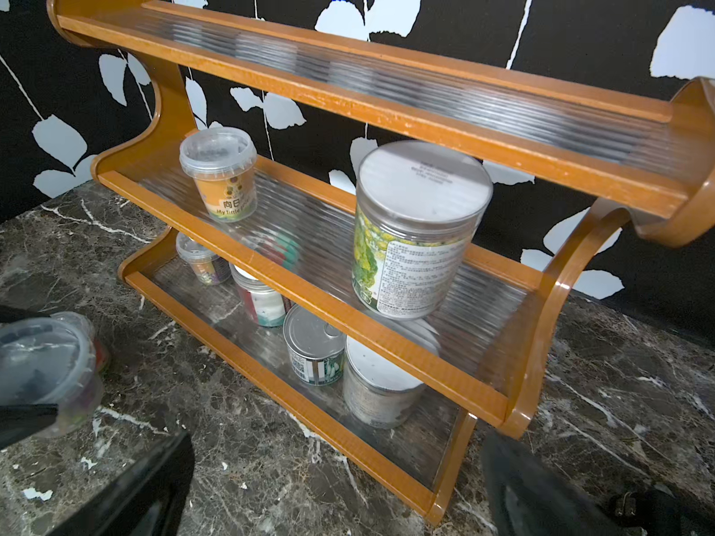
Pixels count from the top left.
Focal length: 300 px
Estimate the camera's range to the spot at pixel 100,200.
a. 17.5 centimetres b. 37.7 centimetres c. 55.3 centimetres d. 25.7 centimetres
c. 55.3 centimetres
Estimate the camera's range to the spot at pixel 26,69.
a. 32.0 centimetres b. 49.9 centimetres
b. 49.9 centimetres
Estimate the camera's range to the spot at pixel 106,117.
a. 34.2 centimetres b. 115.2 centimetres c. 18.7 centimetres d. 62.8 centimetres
d. 62.8 centimetres
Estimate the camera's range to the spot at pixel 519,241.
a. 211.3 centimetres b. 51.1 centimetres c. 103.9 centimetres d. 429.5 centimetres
b. 51.1 centimetres
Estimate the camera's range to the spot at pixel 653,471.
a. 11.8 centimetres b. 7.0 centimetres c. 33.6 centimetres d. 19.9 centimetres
c. 33.6 centimetres
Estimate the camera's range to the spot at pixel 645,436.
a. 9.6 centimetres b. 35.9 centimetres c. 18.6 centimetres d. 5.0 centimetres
b. 35.9 centimetres
